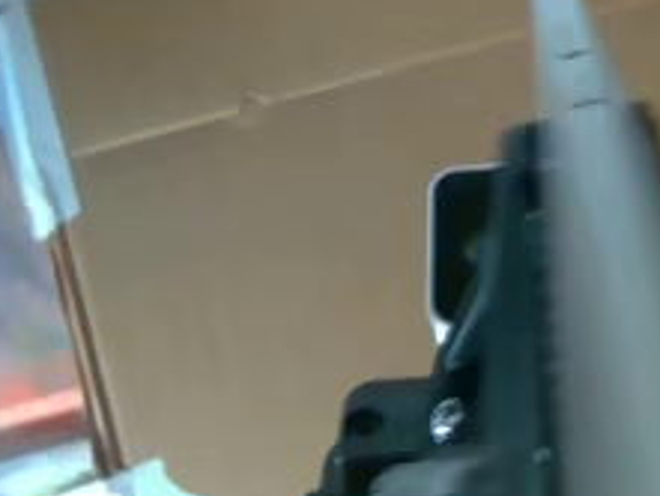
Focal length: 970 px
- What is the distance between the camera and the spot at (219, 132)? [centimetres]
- roughly 82.4 cm
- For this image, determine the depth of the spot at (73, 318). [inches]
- roughly 33.7 in
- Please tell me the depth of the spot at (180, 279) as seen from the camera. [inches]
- roughly 32.8 in
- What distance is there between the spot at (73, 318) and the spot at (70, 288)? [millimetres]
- roughly 24 mm
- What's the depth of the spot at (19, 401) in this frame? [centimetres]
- roughly 86.9 cm
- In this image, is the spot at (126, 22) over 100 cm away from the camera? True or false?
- false
